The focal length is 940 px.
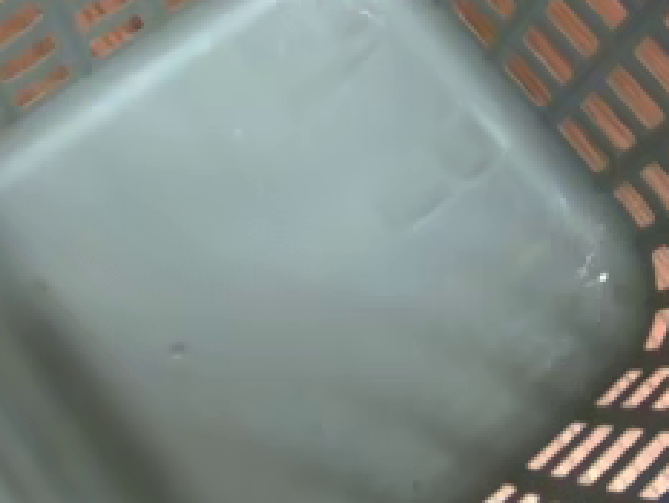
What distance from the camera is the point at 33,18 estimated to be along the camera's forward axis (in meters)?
0.338

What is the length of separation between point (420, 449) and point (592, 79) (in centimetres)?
15.9

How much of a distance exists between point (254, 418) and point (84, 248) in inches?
3.83

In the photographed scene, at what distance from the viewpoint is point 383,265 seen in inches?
15.43

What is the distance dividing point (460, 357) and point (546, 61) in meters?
0.124

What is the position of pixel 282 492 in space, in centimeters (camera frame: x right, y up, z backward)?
(-2.0, -9.3, -37.2)

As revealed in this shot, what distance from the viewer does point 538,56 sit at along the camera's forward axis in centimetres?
36.6

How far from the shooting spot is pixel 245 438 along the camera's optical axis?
1.230ft

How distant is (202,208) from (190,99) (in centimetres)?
4.9

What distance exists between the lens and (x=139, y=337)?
37.9 cm

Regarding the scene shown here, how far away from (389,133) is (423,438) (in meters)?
0.128

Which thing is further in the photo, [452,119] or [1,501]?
[452,119]

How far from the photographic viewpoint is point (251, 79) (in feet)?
1.320

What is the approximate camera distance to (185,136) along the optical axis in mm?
395

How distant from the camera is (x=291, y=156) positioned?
0.398 metres

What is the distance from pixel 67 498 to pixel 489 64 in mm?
245

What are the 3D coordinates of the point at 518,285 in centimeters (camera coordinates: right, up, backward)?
(7.7, -1.4, -39.4)

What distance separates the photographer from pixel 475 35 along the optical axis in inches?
15.56

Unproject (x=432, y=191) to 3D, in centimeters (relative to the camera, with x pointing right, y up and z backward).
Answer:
(4.2, 2.6, -39.9)
